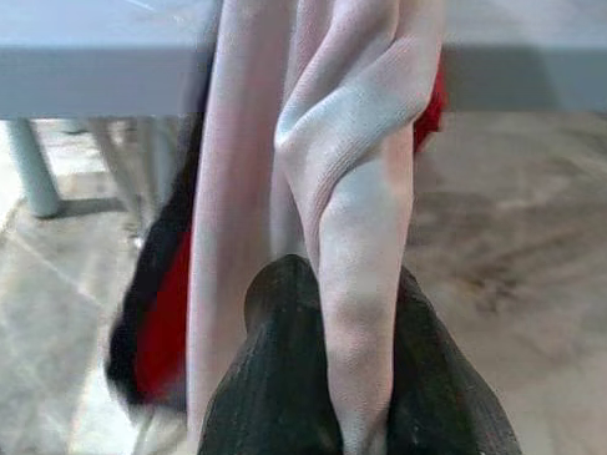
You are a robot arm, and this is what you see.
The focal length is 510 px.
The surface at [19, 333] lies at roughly 96.2 cm from the camera.
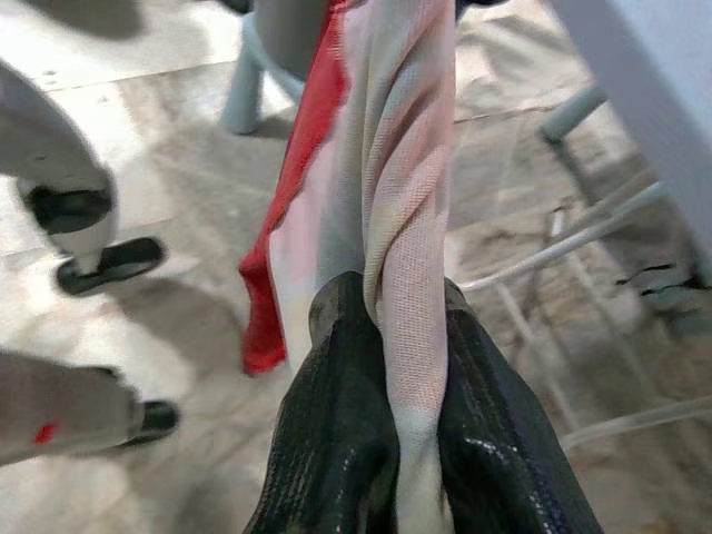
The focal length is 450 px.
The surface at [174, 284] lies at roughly 84.7 cm from the camera.
